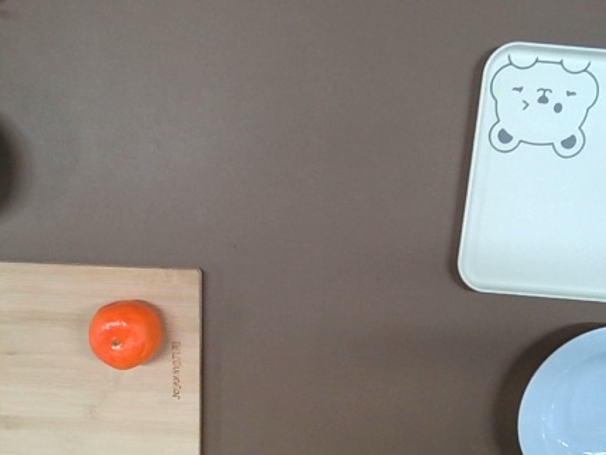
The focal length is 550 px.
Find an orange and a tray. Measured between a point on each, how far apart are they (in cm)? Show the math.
Orange: at (125, 328), depth ≈ 57.0 cm
Tray: at (605, 173), depth ≈ 59.3 cm
Gap in the image plane ≈ 54.2 cm
Depth gap = 59.3 − 57.0 = 2.3 cm
Total distance = √(gap in the image plane² + depth gap²) = √(54.2² + 2.3²) = 54.2 cm
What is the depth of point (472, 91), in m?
0.582
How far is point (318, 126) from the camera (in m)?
0.593
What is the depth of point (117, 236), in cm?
62.1
